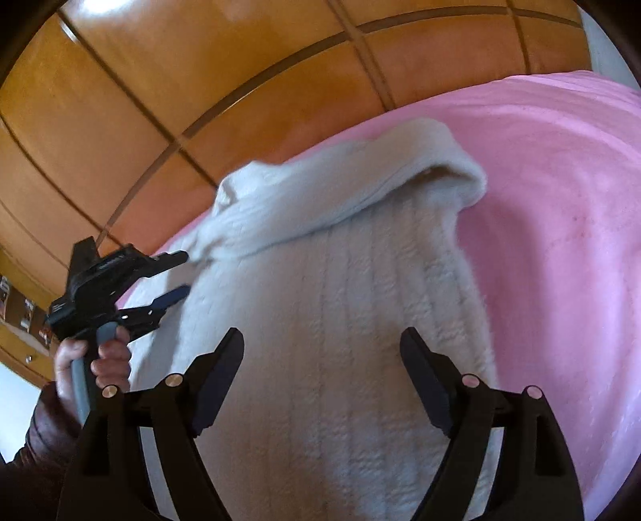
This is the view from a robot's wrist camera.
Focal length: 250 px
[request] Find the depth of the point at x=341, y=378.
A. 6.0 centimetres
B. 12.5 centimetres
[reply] B
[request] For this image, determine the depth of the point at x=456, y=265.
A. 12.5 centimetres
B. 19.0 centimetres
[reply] A
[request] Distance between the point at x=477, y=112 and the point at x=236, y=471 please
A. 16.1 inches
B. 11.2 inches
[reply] A
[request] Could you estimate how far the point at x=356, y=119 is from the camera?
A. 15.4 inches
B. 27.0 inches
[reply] A
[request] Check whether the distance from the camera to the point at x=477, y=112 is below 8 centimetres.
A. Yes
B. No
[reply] B
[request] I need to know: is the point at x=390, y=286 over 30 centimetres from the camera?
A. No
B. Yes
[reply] A
